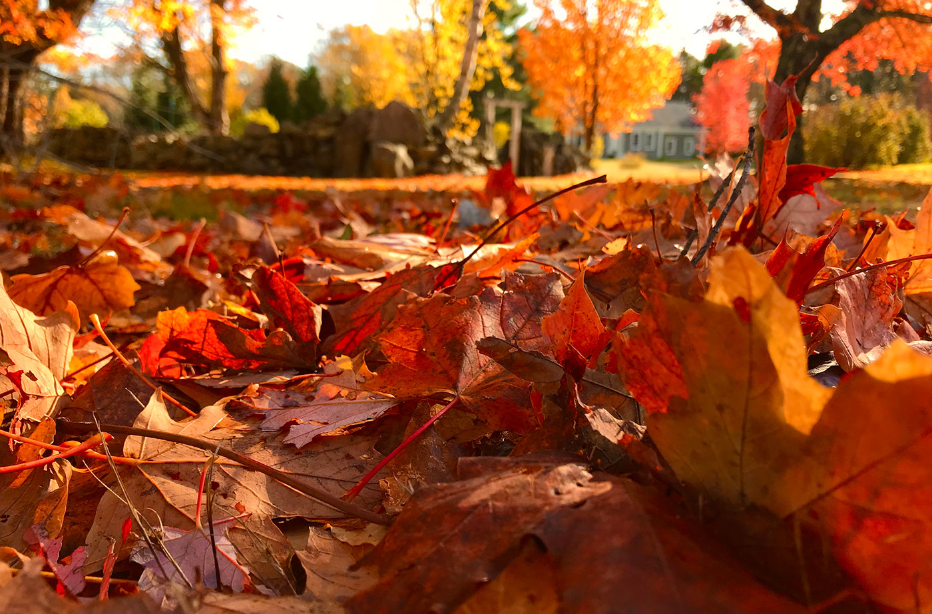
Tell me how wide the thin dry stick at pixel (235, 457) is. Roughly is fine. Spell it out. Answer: Three millimetres
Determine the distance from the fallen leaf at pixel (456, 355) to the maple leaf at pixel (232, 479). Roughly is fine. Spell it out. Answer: Ninety-four millimetres
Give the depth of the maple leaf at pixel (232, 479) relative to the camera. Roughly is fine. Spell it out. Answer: Two hundred ninety-one millimetres
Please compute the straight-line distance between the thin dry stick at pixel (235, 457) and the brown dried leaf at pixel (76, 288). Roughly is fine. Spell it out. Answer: Two hundred sixty-seven millimetres
